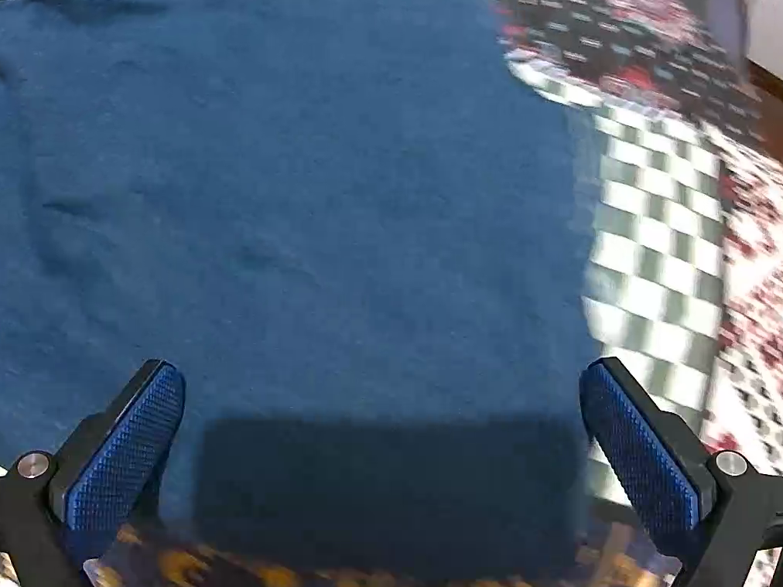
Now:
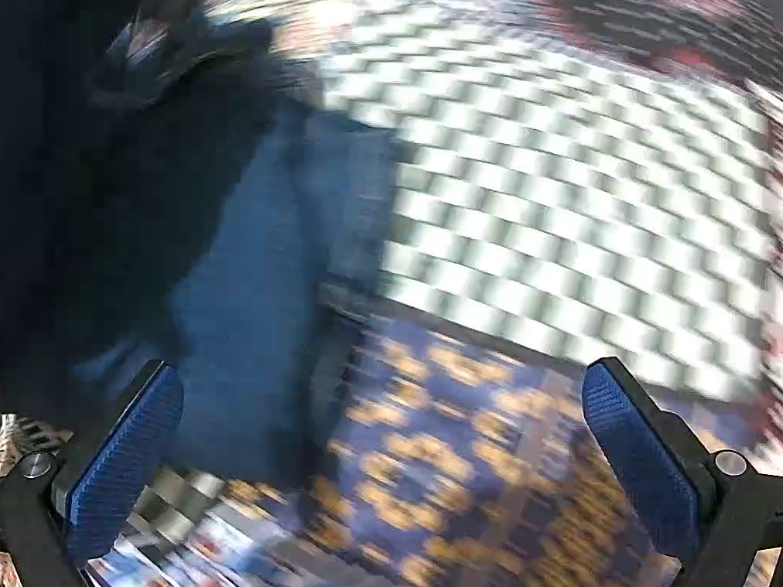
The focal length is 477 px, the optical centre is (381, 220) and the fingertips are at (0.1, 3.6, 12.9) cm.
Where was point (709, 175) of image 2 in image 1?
[653, 221]
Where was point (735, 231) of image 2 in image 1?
[679, 296]
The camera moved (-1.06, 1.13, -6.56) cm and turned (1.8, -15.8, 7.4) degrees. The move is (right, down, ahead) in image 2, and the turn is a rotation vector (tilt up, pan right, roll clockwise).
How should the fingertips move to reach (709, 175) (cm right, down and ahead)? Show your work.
Match in image 1: (653, 221)
Lens distortion: too large to triangulate
Depth by eye ≈ 21.6 cm
Right of the camera ≈ 18.1 cm
Down from the camera ≈ -2.5 cm
Offset = (right, down, depth) − fingertips = (18.1, -2.5, 21.6) − (0.1, 3.6, 12.9) = (18.0, -6.1, 8.7) cm
Would the fingertips close on that exact spot? no
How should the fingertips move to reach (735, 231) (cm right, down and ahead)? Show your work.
Match in image 1: (679, 296)
Lens distortion: too large to triangulate
Depth by eye ≈ 19.6 cm
Right of the camera ≈ 18.3 cm
Down from the camera ≈ 0.5 cm
Offset = (right, down, depth) − fingertips = (18.3, 0.5, 19.6) − (0.1, 3.6, 12.9) = (18.2, -3.1, 6.7) cm
Would the fingertips close on that exact spot? no
